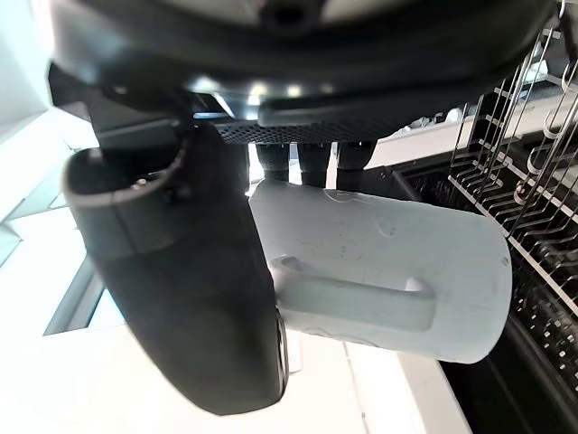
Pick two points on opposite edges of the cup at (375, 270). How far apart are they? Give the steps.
Actual size ≈ 5.3 cm
Opposite edges: (361, 342), (390, 200)
Size in the image = √((390 - 361)² + (342 - 200)²) = 145 px
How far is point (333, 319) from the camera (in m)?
0.087
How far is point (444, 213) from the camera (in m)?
0.099
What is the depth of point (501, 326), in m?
0.086
